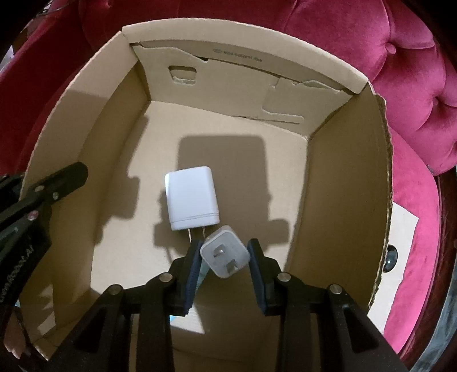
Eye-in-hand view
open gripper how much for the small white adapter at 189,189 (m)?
Approximately 0.042 m
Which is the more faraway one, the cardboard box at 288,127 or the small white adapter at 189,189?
The cardboard box
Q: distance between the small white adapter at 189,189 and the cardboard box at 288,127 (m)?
Approximately 0.131 m
